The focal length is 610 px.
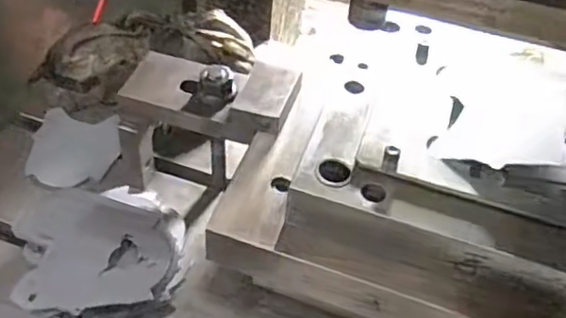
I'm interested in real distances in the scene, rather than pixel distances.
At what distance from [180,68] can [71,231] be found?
21.1cm

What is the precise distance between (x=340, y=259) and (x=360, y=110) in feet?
0.45

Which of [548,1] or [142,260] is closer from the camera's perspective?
[548,1]

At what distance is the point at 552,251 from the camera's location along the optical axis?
479mm

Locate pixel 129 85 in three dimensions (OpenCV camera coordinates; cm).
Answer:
(-16.7, -8.0, 65.4)

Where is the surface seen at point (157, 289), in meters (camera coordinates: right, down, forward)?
(-0.120, 0.123, 0.576)

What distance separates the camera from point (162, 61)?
673 mm

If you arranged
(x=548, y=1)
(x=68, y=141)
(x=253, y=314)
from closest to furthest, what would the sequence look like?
(x=548, y=1) < (x=253, y=314) < (x=68, y=141)

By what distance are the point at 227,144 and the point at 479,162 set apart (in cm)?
28.8

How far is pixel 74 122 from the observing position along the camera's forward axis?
78.2cm

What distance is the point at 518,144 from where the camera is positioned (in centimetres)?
53.3

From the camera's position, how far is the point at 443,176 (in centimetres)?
51.3

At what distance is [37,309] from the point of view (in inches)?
21.86

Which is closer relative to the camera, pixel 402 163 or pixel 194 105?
pixel 402 163

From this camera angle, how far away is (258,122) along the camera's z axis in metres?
0.60

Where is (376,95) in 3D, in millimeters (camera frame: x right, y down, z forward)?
(86, -59, 579)

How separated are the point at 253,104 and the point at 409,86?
149 mm

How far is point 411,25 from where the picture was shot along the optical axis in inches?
26.22

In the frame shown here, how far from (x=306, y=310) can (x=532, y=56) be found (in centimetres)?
34.6

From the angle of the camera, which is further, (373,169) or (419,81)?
(419,81)

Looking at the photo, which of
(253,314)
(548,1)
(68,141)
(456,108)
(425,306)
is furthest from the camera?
(68,141)

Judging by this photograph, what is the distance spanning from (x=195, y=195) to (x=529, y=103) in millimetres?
393

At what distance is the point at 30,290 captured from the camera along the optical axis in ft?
1.85
